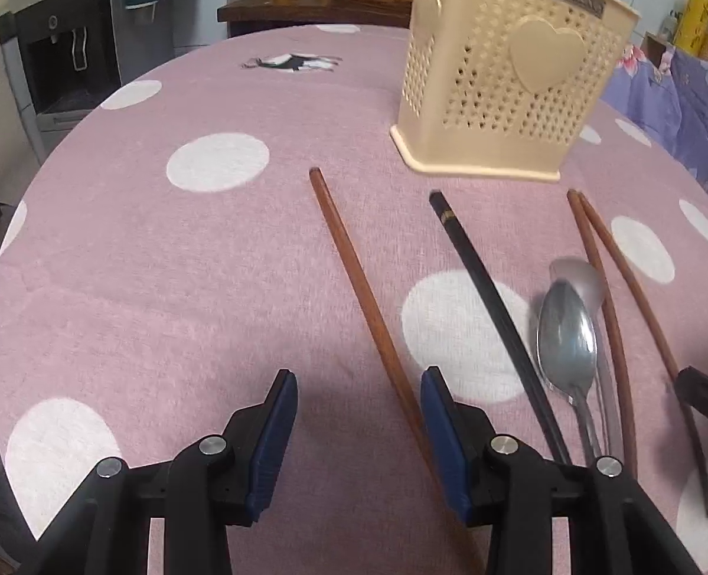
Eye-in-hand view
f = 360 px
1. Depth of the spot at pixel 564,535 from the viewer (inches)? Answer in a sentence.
The estimated depth of the spot at pixel 564,535 from the camera is 4.0 inches.
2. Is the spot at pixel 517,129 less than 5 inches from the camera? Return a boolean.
false
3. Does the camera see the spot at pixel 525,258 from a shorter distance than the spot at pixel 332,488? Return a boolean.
false
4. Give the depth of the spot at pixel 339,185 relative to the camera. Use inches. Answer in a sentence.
Relative to the camera, the spot at pixel 339,185 sits at a depth of 8.3 inches.
